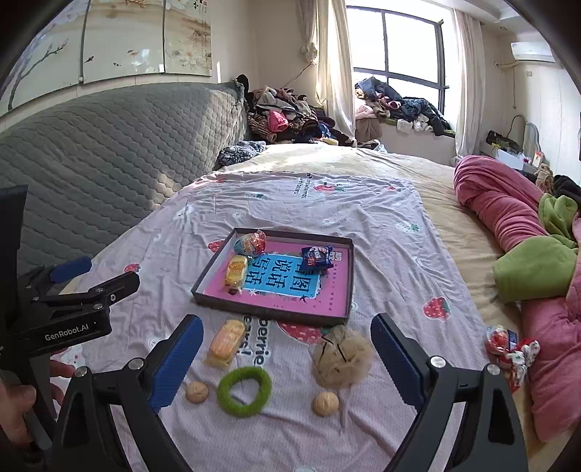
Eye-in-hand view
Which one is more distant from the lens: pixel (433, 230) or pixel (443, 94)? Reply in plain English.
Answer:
Pixel (443, 94) sits farther back.
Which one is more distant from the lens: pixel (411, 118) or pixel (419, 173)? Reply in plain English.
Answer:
Pixel (411, 118) sits farther back.
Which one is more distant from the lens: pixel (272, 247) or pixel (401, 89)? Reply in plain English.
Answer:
Pixel (401, 89) sits farther back.
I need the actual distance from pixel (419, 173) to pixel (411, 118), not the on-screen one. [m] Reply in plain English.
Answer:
approx 1.75 m
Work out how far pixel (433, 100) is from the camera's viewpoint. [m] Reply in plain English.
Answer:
Pixel (433, 100) sits about 2.19 m away.
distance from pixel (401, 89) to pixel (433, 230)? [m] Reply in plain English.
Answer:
About 3.12 m, straight-line.
